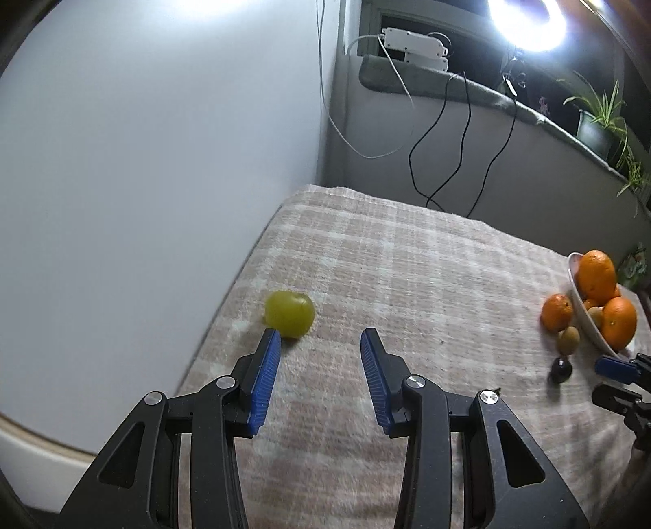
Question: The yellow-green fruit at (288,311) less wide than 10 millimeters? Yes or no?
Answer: no

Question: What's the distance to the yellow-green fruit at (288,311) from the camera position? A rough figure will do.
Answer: 0.16 meters

